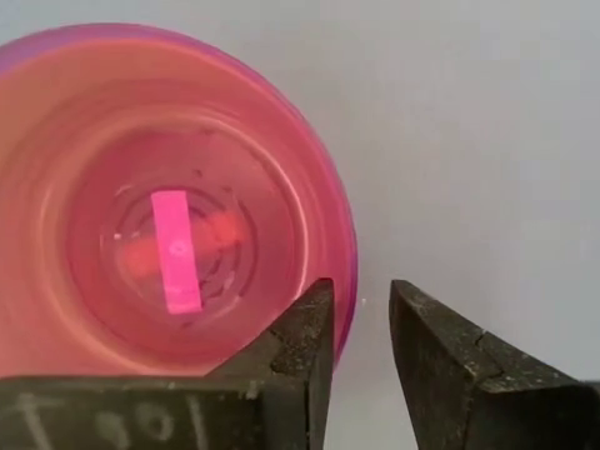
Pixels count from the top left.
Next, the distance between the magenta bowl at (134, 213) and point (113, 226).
0.8 centimeters
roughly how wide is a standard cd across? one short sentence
a standard cd is about 12 centimetres across.
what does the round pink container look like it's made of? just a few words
plastic, by the look of it
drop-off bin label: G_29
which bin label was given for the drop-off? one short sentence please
the drop-off bin label is G_29.
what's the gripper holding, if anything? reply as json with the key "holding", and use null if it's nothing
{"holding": null}
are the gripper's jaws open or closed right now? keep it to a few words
open, with a gap between them
